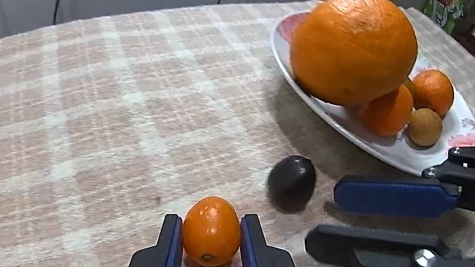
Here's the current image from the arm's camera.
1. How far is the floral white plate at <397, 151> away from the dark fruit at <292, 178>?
about 10.1 cm
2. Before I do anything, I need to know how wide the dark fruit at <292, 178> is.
about 2.4 cm
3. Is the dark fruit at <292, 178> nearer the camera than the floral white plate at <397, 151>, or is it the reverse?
the dark fruit
